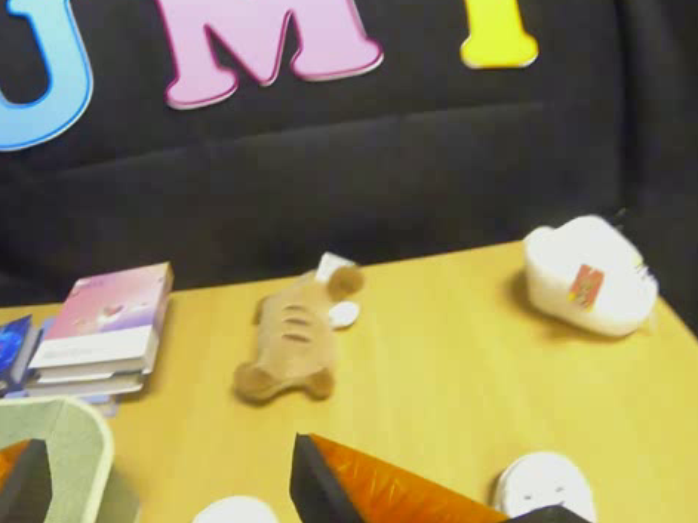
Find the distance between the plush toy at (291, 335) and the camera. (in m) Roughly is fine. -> 0.57 metres.
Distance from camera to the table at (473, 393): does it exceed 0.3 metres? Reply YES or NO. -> YES.
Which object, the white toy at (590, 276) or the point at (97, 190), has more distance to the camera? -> The point at (97, 190).
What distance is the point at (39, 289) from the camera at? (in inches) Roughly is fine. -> 34 inches.
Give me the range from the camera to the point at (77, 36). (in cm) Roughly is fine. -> 62 centimetres.
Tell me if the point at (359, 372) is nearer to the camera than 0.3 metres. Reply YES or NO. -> NO.
